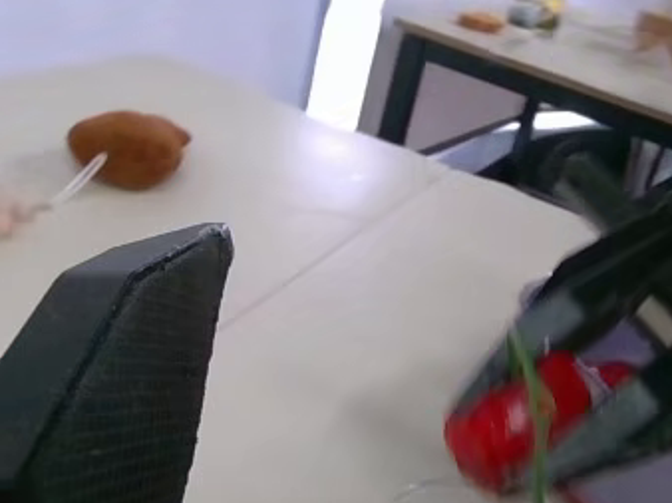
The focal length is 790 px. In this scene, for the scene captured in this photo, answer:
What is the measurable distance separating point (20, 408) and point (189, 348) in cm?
2.6

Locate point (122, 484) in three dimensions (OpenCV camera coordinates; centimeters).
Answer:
(-1.9, 2.1, 7.4)

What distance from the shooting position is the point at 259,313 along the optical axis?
48.2 centimetres

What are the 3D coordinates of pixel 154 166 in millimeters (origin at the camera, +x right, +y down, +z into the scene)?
(-130, -63, 582)

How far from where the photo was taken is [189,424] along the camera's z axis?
3.50 inches

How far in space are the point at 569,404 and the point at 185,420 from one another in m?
0.089

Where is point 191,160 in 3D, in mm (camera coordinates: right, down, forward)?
(-119, -77, 665)

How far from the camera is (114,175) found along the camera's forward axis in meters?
0.576

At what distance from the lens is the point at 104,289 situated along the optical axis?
75 millimetres

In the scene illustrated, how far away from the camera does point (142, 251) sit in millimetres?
87

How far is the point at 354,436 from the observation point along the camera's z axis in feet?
1.311

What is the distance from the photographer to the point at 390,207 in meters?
0.665

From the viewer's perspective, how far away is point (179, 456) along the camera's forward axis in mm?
85

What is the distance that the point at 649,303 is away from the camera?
7.02 inches
